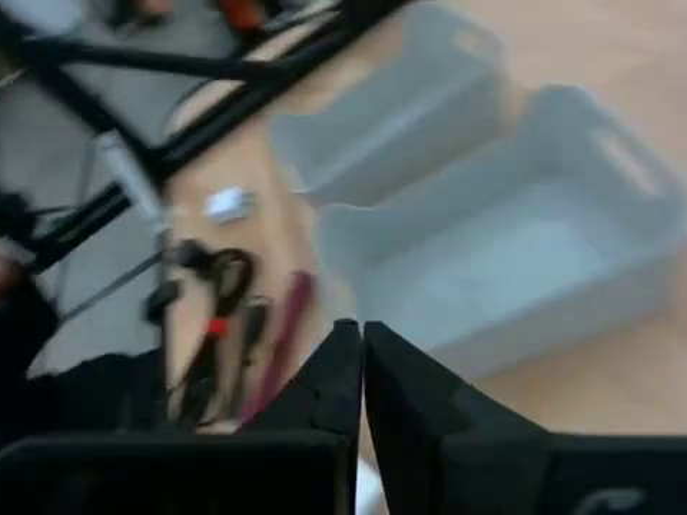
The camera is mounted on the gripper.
camera depth of the spot at (x=329, y=256):
33 centimetres
estimated depth of the spot at (x=518, y=266):
33 centimetres
lens-to-spot at (x=166, y=231) distance:
59 centimetres
extra camera distance the spot at (x=163, y=62) compared to the spot at (x=480, y=374):
28 centimetres
distance camera to the spot at (x=17, y=67):
49 centimetres
spatial distance the spot at (x=480, y=374) to the spot at (x=587, y=414):
6 centimetres
sensor-to-spot at (x=587, y=414) distance:
26 centimetres
est. distance the spot at (x=166, y=231) to the spot at (x=518, y=266):
44 centimetres
